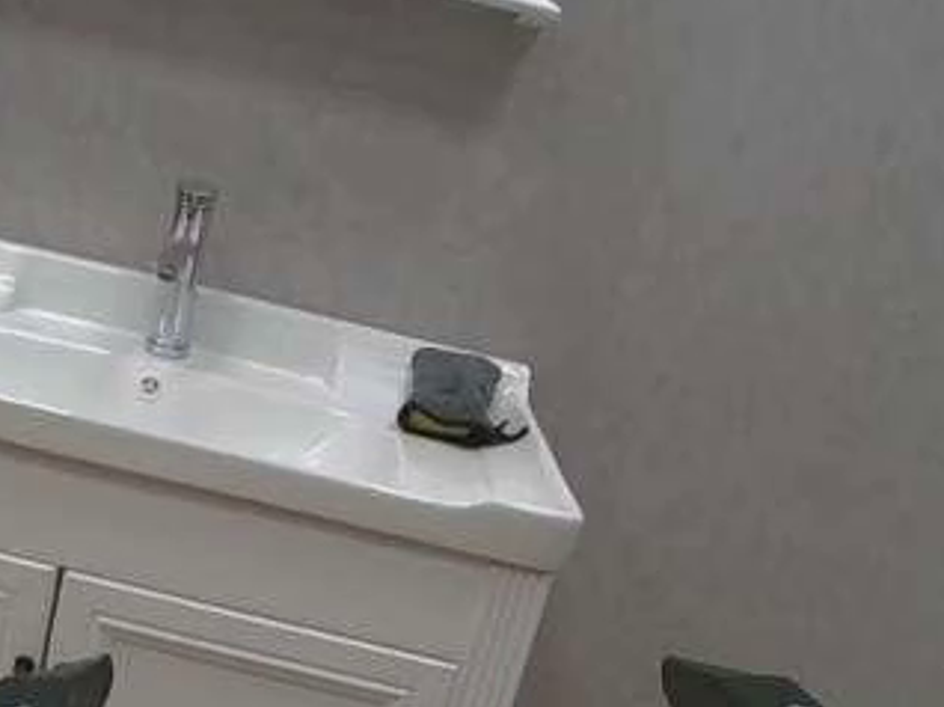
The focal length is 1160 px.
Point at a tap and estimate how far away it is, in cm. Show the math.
Position in the image: (179, 268)
Opposite edges: (164, 358), (194, 182)
Size in pixels = √((194 - 164)² + (358 - 182)²) = 179 px
Real size ≈ 19.0 cm
Depth = focal length × real size / size in pixels = 1160 × 19.0 / 179 = 123.1 cm
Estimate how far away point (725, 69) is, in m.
1.22
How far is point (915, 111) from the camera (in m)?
1.22
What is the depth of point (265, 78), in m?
1.24
